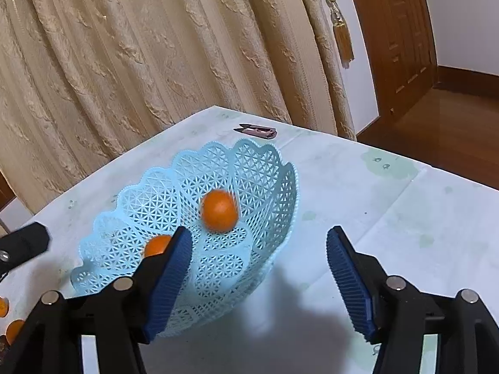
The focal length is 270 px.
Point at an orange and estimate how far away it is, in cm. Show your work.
Pixel: (217, 208)
Endpoints: (219, 189), (219, 232)
Size in pixels = 232 - 189 = 43 px
Actual size ≈ 3.8 cm
Distance from the camera = focal length × actual size / size in pixels = 270 × 3.8 / 43 = 23.9 cm
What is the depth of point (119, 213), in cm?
25.8
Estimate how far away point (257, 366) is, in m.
0.129
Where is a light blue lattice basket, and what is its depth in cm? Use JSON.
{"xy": [229, 264], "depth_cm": 20.7}
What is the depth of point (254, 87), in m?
0.869
